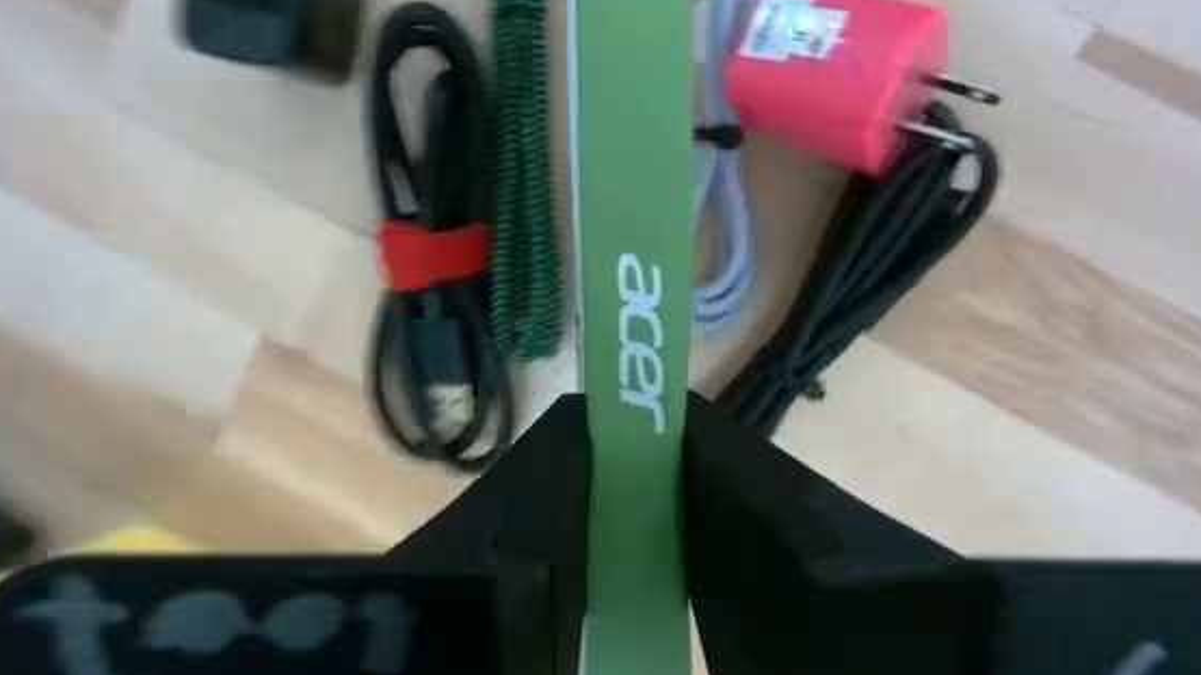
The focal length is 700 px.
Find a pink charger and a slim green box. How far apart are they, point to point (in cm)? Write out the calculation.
Pink charger: pixel (825, 68), depth ≈ 15.3 cm
Slim green box: pixel (628, 165), depth ≈ 8.9 cm
Offset across the image ≈ 5.9 cm
Depth offset = 15.3 − 8.9 = 6.4 cm
Distance = √(offset across the image² + depth offset²) = √(5.9² + 6.4²) = 8.7 cm
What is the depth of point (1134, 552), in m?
0.200
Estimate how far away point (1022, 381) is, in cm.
19.6
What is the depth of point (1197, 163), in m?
0.182
